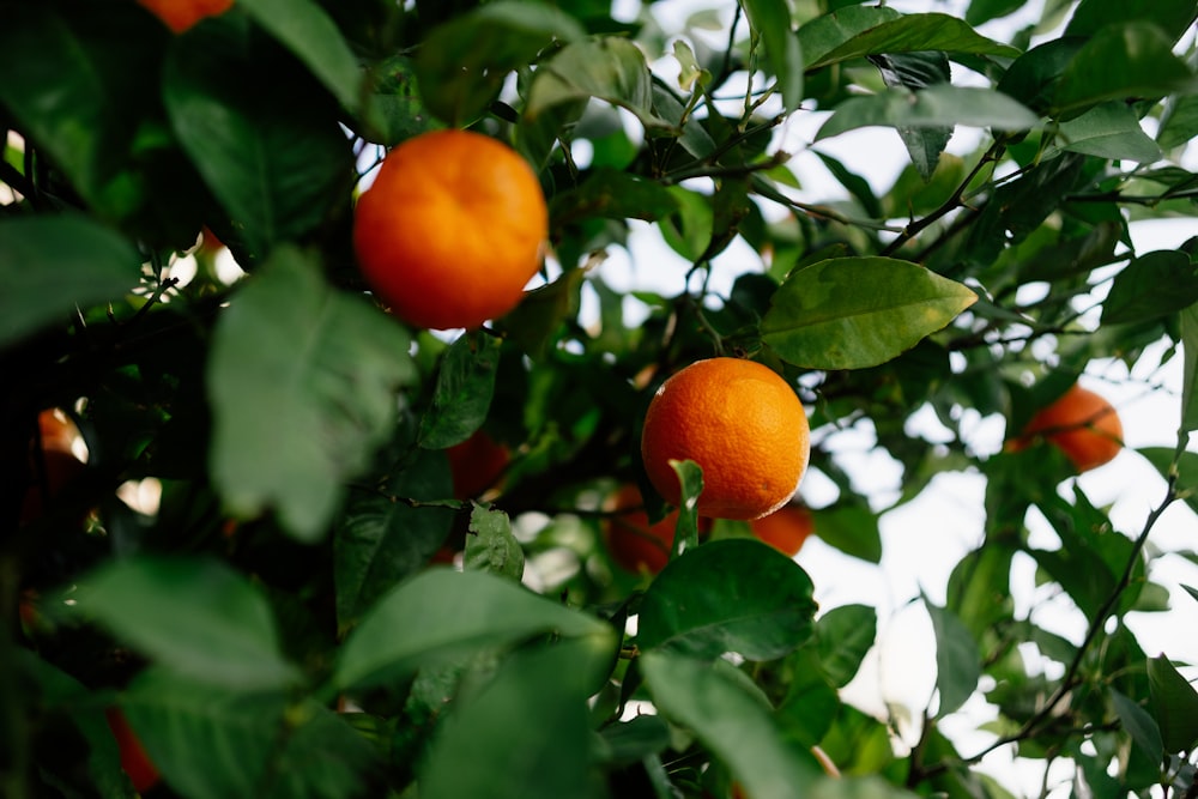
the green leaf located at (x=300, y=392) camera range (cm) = 33.8
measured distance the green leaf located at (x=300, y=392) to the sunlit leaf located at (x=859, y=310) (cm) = 28.3
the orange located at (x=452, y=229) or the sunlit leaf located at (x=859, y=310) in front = orange
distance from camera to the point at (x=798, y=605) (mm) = 475
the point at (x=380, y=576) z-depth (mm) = 590
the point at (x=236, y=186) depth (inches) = 15.4
